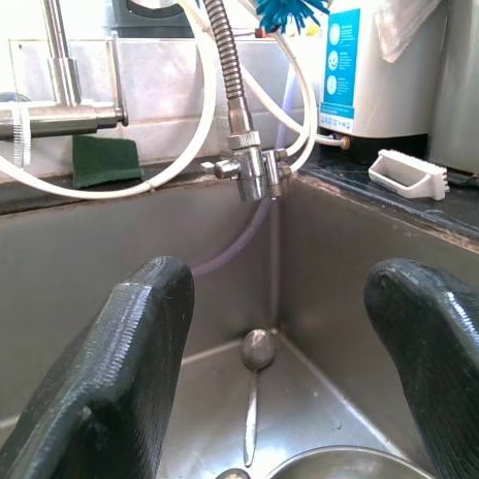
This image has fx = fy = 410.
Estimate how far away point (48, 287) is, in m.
0.38
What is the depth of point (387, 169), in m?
0.38
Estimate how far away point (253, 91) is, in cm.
39.6
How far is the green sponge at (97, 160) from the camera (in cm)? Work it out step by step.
Actual size ≈ 5.9 cm
Opposite edges: (73, 162), (137, 159)
Apparent size = √((137 - 73)² + (162 - 159)²) = 64 px
Depth = focal length · actual size / apparent size = 410 · 5.9 / 64 = 37.8 cm
